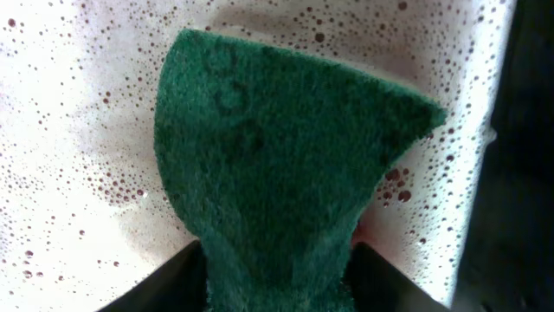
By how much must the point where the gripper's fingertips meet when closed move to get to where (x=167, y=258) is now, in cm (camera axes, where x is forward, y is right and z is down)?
(0.1, -3.8, 0.1)

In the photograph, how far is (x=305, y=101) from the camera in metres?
0.064

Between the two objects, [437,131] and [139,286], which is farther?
[437,131]

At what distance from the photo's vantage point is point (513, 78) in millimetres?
78

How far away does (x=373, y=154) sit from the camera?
6.5 cm

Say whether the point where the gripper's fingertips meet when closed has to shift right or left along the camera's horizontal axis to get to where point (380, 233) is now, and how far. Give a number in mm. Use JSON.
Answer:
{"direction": "right", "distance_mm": 34}

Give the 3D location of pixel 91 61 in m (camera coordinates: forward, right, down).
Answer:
(0.083, -0.056, -0.028)

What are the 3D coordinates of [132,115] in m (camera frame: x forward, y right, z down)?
(0.085, -0.045, -0.012)

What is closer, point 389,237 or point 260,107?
point 260,107

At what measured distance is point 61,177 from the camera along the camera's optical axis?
91 mm

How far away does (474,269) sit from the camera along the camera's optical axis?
0.090 metres

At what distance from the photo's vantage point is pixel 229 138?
0.068 meters

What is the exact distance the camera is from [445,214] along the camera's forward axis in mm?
90

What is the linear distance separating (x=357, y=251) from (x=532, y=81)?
0.067 meters

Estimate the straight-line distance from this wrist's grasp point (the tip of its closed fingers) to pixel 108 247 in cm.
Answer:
5.8

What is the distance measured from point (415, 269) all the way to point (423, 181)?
0.031 m

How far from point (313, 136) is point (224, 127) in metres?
0.021

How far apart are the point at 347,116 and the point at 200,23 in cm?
5.0

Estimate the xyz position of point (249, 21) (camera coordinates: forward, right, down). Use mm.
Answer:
(79, -8, -38)

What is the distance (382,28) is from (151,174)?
3.26 inches

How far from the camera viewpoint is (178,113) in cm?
7.3

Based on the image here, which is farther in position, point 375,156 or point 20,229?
point 20,229

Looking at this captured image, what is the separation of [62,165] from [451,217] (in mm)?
127

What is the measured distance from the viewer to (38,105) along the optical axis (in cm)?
8.6
